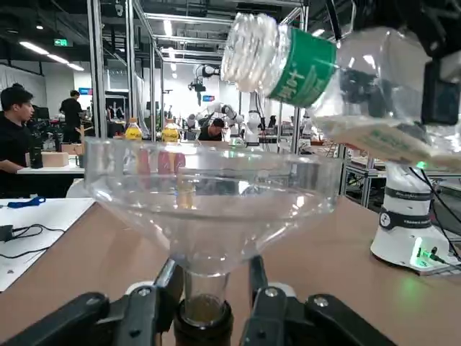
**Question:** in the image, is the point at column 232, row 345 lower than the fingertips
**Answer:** Yes.

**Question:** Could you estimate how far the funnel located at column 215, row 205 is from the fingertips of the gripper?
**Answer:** 74 millimetres.

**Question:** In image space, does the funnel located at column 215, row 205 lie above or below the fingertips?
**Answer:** Above.

